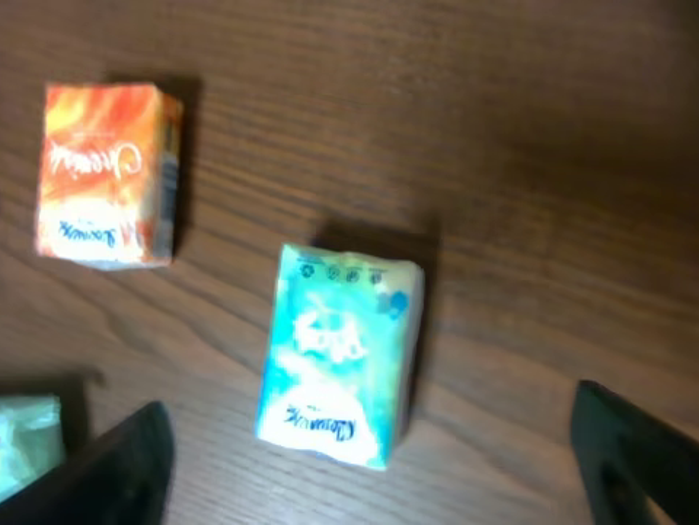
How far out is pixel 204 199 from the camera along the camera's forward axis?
0.214 meters

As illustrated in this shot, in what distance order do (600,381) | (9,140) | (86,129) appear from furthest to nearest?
1. (9,140)
2. (86,129)
3. (600,381)

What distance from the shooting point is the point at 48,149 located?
199 mm

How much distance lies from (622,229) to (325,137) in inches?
4.83

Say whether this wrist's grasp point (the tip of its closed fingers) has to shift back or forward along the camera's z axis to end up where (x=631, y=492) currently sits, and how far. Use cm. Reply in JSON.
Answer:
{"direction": "back", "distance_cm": 2.7}

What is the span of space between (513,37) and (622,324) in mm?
119

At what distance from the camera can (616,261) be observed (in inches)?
6.84

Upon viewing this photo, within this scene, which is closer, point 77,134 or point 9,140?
point 77,134

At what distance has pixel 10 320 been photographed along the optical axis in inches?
9.32

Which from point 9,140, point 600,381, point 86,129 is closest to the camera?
point 600,381

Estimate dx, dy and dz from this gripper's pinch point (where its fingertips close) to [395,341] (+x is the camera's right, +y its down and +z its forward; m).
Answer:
(0.014, -0.007, 0.067)

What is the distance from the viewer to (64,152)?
19.6cm

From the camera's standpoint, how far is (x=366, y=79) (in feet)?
0.651

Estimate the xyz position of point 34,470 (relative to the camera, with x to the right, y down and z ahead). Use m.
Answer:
(-0.133, 0.088, 0.201)

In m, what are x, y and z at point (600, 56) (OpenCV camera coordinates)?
(0.096, -0.079, 0.177)

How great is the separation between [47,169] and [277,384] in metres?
0.133

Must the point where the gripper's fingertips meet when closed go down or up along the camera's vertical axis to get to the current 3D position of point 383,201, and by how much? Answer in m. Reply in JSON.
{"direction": "up", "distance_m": 0.059}

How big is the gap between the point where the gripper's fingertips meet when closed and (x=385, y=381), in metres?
0.069

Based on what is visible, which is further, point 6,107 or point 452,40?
point 6,107

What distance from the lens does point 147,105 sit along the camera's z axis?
19.3 centimetres

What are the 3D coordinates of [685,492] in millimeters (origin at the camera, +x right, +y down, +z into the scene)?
(44, 30, 60)

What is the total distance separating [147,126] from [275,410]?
0.408ft

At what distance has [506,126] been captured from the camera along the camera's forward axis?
185mm

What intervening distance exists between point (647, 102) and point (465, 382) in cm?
12.6

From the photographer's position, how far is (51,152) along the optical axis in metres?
0.198

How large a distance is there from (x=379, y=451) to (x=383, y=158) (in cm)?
11.3

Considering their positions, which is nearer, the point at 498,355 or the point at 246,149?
the point at 498,355
